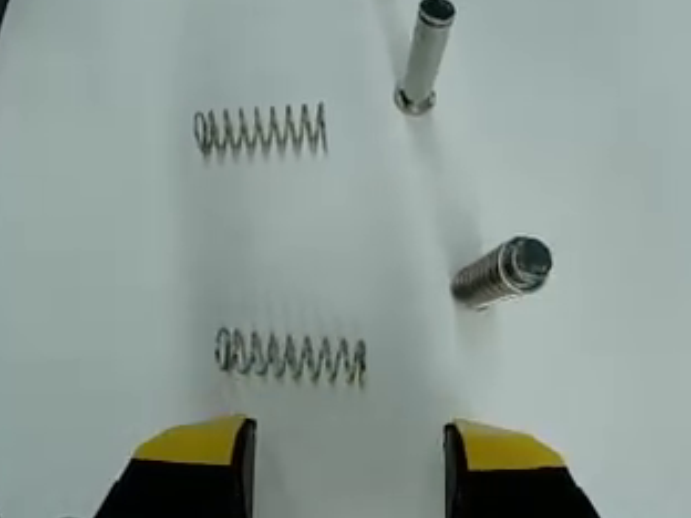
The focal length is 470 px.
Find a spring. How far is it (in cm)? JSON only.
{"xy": [240, 355], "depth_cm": 16.3}
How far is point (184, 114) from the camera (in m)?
0.191
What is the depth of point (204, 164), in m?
0.184
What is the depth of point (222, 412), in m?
0.158
